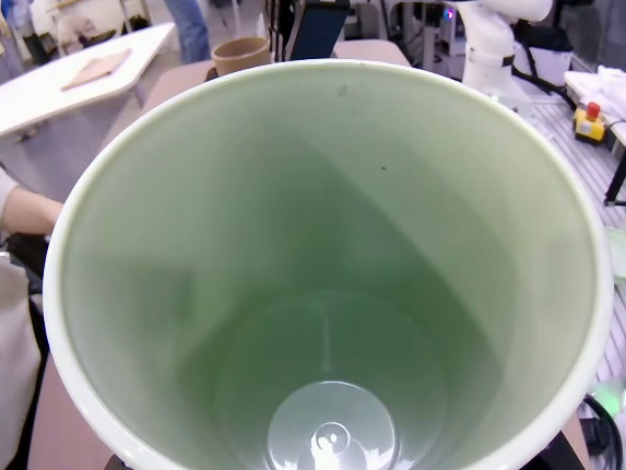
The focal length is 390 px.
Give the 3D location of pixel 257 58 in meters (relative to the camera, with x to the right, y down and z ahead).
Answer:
(-0.079, -0.254, 0.526)

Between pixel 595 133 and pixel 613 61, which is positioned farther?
pixel 613 61

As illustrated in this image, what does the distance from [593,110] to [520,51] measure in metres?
1.391

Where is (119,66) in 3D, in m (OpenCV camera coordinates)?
(-0.618, -0.556, 1.094)

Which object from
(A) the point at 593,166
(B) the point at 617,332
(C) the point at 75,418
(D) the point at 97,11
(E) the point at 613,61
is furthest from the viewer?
(D) the point at 97,11

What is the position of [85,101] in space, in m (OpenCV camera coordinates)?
(-0.643, -0.393, 0.957)

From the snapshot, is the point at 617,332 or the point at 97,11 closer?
the point at 617,332

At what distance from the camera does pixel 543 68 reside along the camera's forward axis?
2.044 meters

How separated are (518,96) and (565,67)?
180.7 centimetres

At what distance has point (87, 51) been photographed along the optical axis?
1303 mm

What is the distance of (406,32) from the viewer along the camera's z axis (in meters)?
2.439

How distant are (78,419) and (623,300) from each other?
84.4 centimetres

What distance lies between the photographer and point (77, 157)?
2.439 m

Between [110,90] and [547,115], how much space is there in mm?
1231

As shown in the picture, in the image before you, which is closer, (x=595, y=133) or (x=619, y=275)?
(x=619, y=275)

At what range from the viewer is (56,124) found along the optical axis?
9.449 feet

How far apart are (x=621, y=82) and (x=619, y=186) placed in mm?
569

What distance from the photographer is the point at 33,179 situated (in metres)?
2.322

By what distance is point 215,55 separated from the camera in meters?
0.539

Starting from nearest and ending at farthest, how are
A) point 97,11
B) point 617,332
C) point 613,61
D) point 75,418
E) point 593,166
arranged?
1. point 75,418
2. point 617,332
3. point 593,166
4. point 613,61
5. point 97,11

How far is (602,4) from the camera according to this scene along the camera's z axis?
2.530m

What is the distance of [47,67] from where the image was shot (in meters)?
1.282

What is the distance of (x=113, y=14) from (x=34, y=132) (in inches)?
72.37
